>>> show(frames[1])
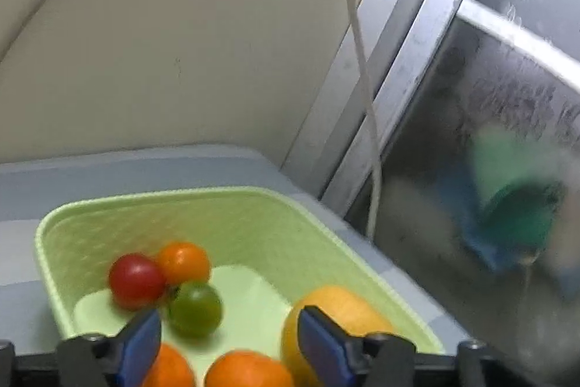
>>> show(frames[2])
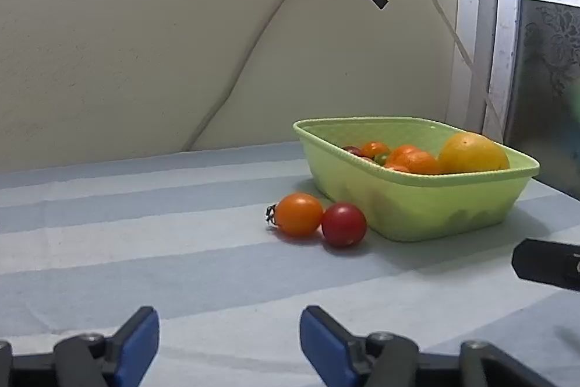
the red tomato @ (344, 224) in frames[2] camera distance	0.26 m
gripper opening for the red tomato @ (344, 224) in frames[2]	0.03 m
